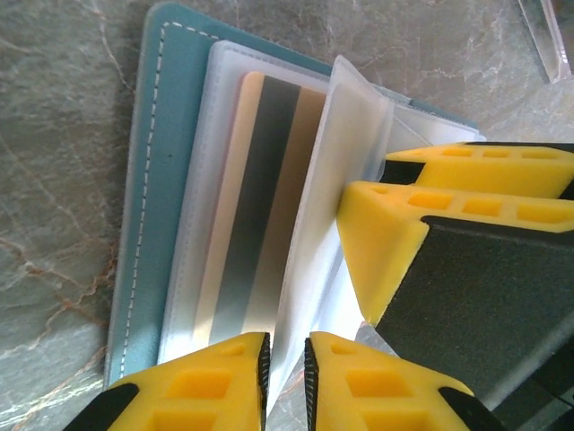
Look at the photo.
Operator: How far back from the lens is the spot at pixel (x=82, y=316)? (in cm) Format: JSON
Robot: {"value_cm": 9.0}
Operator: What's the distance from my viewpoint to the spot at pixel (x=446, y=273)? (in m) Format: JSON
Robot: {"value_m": 0.079}
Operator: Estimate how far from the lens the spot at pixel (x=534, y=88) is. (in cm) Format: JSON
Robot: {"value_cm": 20.6}
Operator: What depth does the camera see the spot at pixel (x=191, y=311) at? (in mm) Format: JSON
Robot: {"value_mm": 102}
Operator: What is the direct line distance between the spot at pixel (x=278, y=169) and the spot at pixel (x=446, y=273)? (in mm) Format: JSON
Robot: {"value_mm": 52}
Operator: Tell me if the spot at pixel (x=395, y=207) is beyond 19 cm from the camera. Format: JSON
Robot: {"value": false}
